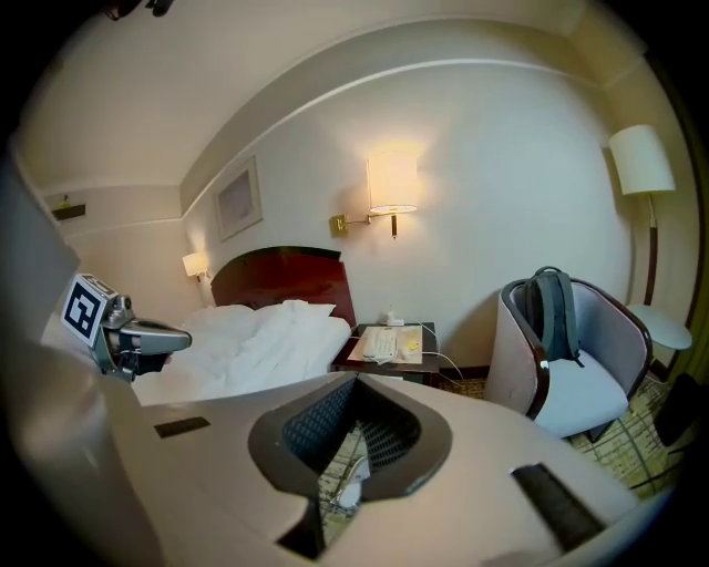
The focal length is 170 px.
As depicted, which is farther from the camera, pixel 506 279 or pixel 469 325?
pixel 469 325

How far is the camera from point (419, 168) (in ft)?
2.595

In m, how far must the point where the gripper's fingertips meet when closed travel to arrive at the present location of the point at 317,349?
0.781

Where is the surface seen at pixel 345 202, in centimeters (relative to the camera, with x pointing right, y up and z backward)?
(-5.7, 54.9, -99.0)

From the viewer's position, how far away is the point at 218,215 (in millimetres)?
1481

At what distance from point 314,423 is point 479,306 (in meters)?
1.131

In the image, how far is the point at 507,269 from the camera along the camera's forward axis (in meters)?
0.763

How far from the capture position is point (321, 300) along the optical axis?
1.237 m

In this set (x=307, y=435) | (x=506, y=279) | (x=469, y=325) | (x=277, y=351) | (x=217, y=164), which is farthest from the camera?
(x=217, y=164)

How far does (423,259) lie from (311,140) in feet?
3.690

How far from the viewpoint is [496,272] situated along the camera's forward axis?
31.26 inches

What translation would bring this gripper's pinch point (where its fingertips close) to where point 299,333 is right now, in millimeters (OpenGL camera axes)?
(-270, -177, -710)

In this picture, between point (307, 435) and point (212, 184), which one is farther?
point (212, 184)

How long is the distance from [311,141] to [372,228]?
0.789m

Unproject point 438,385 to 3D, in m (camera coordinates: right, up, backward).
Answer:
(0.351, -0.407, -0.601)

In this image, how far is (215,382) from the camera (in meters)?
0.520

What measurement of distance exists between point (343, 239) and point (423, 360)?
835mm

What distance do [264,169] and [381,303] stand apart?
56.60 inches

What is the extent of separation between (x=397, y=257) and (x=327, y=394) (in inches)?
38.51

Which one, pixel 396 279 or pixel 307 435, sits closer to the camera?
pixel 307 435

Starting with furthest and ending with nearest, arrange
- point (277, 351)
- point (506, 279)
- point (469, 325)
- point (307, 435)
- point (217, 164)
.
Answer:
point (217, 164), point (469, 325), point (506, 279), point (277, 351), point (307, 435)

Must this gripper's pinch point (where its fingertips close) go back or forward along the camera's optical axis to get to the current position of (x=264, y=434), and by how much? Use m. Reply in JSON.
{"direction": "back", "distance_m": 0.064}

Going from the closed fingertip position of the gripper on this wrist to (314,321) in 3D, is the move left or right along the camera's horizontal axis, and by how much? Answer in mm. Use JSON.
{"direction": "left", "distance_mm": 237}

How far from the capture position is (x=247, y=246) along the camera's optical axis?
140.9 cm

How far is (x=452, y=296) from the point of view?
0.926 meters

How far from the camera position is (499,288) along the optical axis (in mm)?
810

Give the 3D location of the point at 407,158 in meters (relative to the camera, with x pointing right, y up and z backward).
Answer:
(0.247, 0.605, -0.646)
